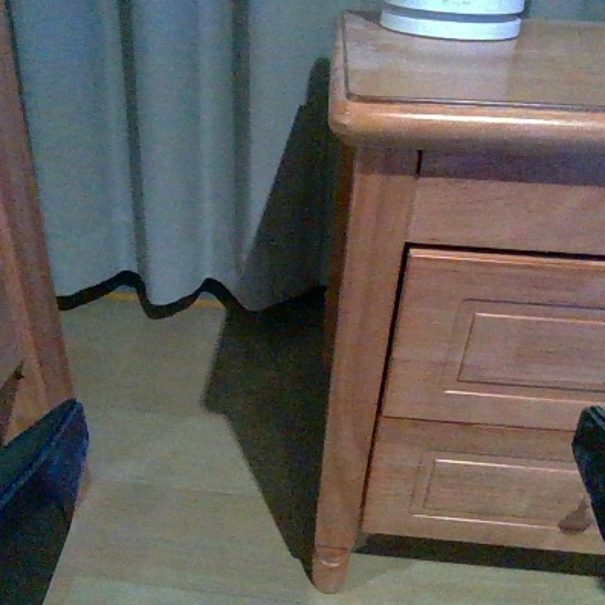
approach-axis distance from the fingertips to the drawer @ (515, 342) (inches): 11
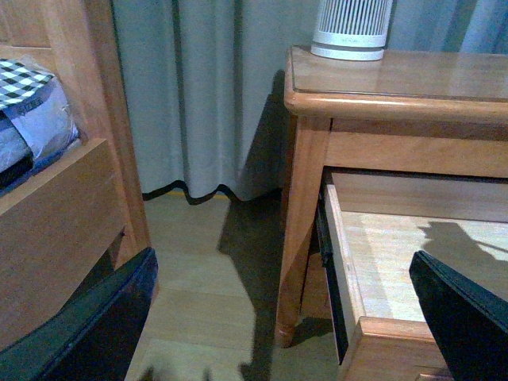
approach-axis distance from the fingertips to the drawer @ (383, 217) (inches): 10
